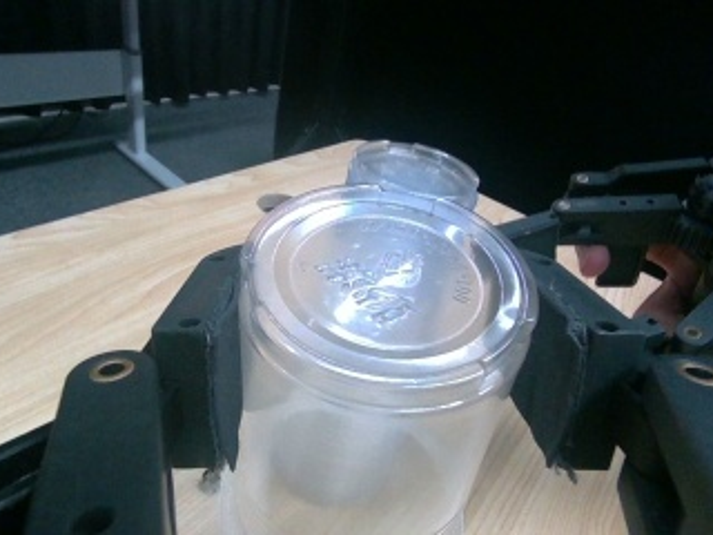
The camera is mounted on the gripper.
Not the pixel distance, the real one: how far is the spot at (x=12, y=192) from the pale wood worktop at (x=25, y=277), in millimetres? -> 1385 mm.
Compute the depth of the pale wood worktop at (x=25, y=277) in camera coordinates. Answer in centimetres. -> 35.0 cm.
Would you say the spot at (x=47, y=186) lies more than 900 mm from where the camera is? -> Yes.
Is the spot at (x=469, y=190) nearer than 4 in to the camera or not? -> No.
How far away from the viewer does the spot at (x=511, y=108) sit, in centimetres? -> 102.2 cm.
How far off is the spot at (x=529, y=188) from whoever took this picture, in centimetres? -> 103.5 cm.
